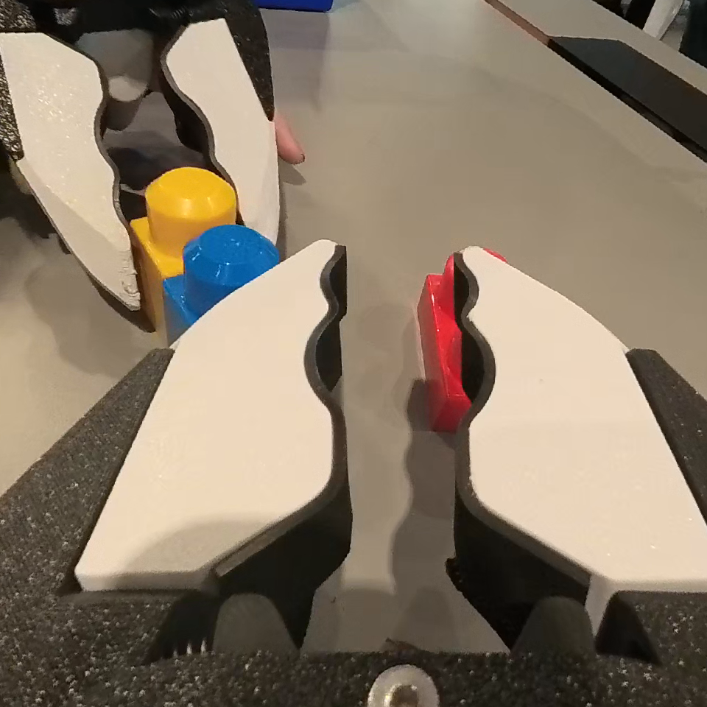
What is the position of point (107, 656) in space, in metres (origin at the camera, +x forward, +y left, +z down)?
(0.061, 0.022, 0.027)

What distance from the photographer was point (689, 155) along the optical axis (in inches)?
15.58

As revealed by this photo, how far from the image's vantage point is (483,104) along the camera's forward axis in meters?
0.40

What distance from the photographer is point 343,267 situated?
0.390 ft

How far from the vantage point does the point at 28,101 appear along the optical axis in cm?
18.5

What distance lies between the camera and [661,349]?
25.3 centimetres

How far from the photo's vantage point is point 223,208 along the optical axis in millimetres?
186

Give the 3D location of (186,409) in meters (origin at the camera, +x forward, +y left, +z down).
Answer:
(0.086, 0.022, 0.007)

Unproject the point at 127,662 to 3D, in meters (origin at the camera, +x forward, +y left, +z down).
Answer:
(0.060, 0.020, 0.028)

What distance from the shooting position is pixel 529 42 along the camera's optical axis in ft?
1.68

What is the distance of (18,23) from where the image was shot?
0.18 metres

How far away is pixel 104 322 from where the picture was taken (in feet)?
0.72
